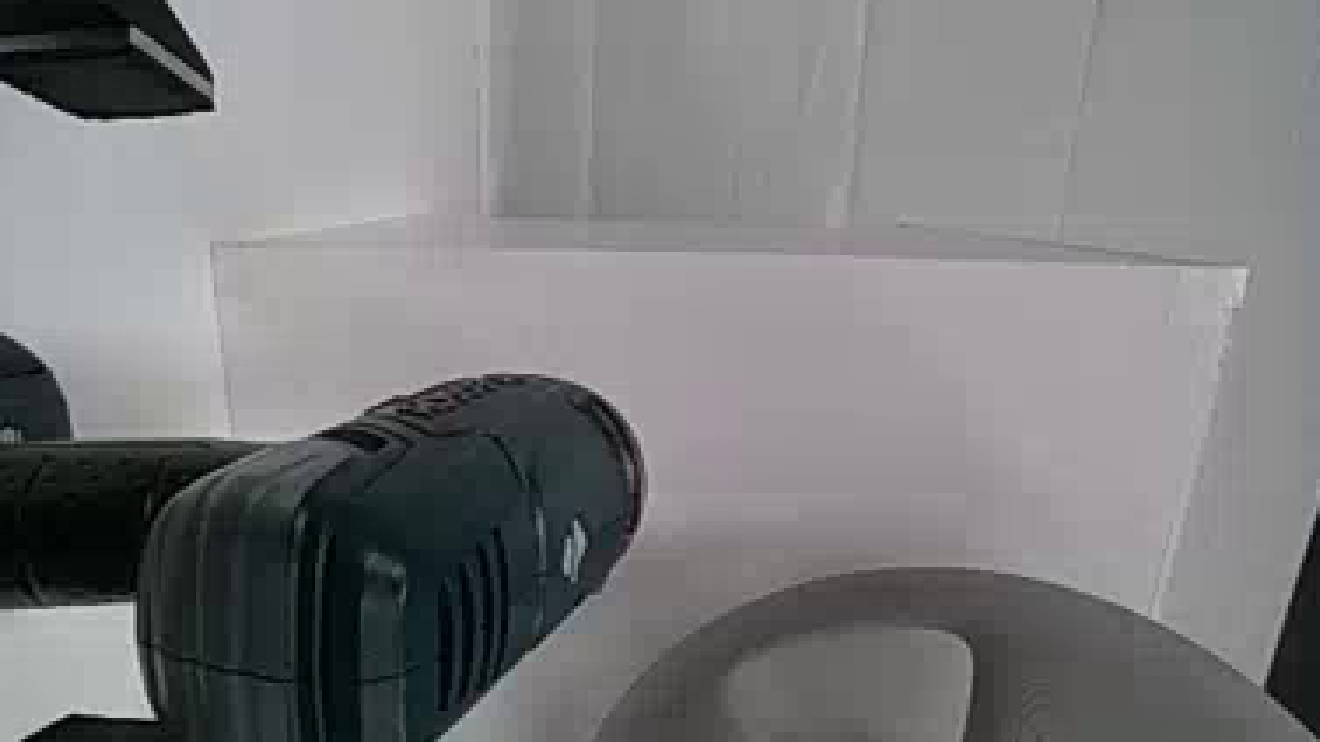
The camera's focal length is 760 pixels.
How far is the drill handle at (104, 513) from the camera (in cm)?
13.1
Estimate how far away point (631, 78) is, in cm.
81.4
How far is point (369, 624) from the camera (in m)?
0.08
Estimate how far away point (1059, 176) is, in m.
0.82
